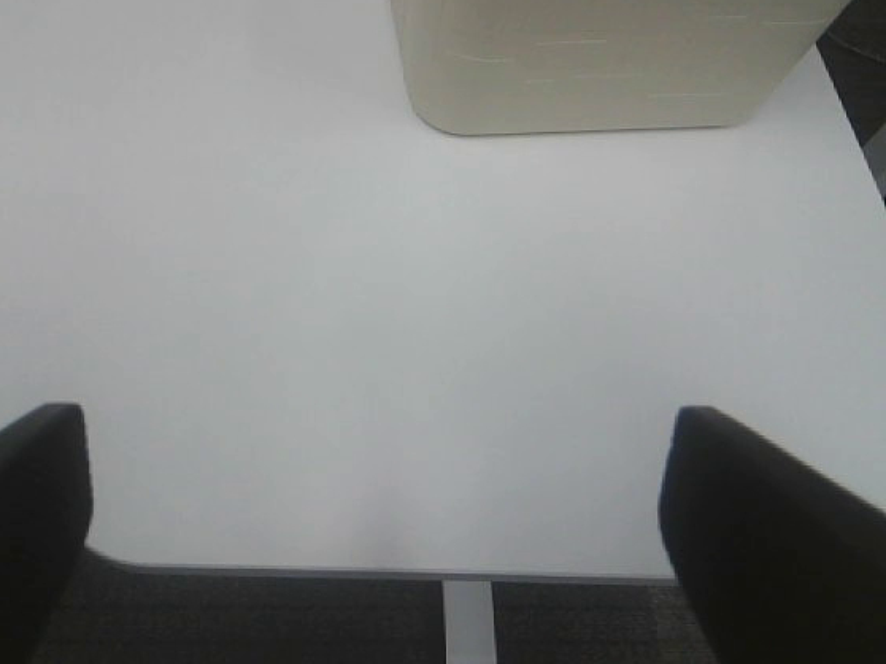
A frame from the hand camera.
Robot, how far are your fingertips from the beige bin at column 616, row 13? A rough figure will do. Approximately 32 centimetres.
